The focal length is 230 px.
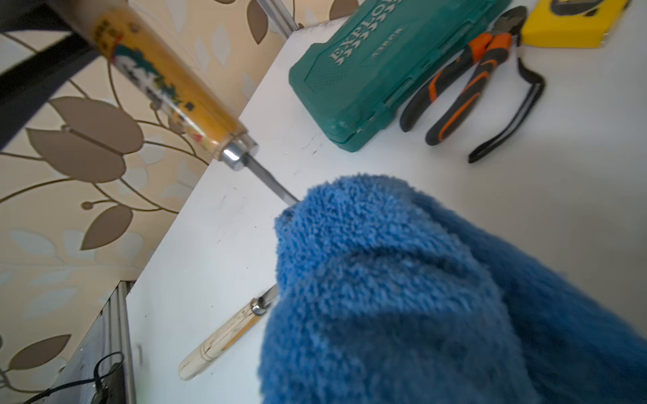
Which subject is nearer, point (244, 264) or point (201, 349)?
point (201, 349)

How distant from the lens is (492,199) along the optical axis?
182 millimetres

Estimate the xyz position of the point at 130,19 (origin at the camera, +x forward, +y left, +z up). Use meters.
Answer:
(0.103, 0.090, 0.075)

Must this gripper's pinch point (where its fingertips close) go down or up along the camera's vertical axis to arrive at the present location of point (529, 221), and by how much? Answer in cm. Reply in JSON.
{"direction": "up", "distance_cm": 3.5}

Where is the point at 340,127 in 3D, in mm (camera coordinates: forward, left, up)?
(248, -13, 72)

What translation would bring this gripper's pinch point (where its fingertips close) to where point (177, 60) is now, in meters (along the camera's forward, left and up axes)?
(0.014, 0.074, 0.113)

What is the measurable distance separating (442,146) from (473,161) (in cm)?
3.3

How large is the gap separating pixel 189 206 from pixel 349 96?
1.444 feet

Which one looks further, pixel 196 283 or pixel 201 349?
pixel 196 283

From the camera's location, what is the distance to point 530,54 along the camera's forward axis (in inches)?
8.34

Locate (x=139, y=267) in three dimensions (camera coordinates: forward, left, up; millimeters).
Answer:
(573, 481, -165)

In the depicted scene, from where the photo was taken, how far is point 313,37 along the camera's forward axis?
502 millimetres

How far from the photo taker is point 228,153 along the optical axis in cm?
11.4

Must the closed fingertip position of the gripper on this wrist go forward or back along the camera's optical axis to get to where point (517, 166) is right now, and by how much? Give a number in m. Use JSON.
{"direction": "forward", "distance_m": 0.087}

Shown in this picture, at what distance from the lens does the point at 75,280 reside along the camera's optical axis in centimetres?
50.2

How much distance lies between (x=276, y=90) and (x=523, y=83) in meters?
0.425

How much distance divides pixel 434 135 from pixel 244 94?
558 millimetres

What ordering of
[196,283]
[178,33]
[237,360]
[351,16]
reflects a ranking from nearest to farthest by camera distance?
[237,360] < [351,16] < [196,283] < [178,33]

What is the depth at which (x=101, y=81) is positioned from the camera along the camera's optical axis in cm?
43.9

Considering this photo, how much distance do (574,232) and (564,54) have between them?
0.152 m

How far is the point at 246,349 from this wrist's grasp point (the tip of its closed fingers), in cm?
21.9

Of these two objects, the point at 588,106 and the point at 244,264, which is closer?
the point at 588,106

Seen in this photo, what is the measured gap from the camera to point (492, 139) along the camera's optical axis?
7.63 inches

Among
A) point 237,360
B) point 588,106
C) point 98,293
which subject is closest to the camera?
point 588,106

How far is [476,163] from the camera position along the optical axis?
0.200 metres

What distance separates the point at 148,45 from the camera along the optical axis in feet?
0.340

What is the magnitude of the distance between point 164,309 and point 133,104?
0.397 m
